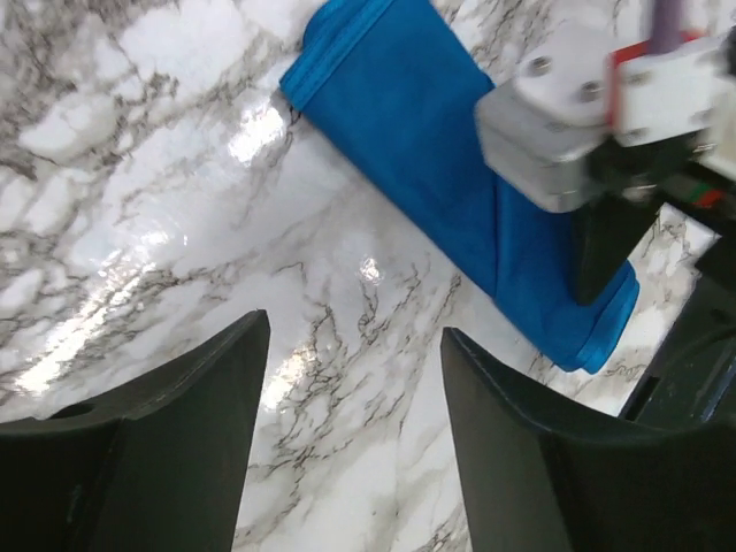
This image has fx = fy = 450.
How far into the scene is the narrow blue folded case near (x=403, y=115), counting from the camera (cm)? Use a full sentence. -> Seen from the camera, the narrow blue folded case near (x=403, y=115) lies at a depth of 23.0 centimeters.
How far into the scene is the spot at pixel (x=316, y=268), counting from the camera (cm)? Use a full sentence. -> Seen from the camera, the spot at pixel (x=316, y=268) lies at a depth of 23.7 centimeters.
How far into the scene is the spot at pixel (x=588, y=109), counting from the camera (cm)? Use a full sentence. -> Seen from the camera, the spot at pixel (x=588, y=109) lies at a depth of 12.2 centimeters.
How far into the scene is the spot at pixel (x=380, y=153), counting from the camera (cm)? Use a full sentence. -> Seen from the camera, the spot at pixel (x=380, y=153) lies at a depth of 23.0 centimeters.
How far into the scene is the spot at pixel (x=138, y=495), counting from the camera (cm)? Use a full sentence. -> Seen from the camera, the spot at pixel (x=138, y=495) lies at a depth of 7.2 centimeters.
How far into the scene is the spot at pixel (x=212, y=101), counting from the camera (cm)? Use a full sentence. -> Seen from the camera, the spot at pixel (x=212, y=101) lies at a depth of 21.4 centimeters.
